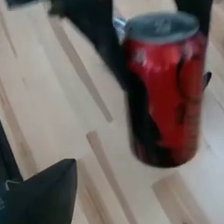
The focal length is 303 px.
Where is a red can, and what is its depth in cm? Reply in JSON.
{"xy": [166, 91], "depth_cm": 22.2}
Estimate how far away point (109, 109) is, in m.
0.421
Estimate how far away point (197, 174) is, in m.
0.374
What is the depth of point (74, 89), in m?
0.439
